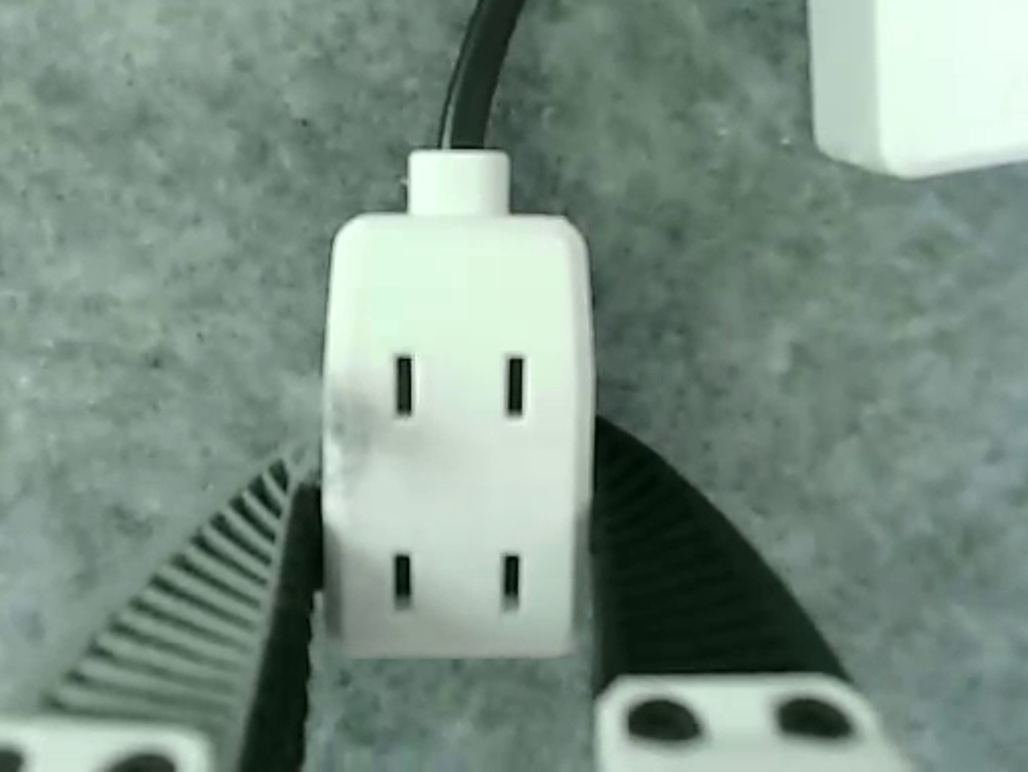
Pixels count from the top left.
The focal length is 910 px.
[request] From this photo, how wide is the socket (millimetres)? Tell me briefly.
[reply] It measures about 29 mm.
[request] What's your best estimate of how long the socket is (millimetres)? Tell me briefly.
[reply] Estimated 54 mm.
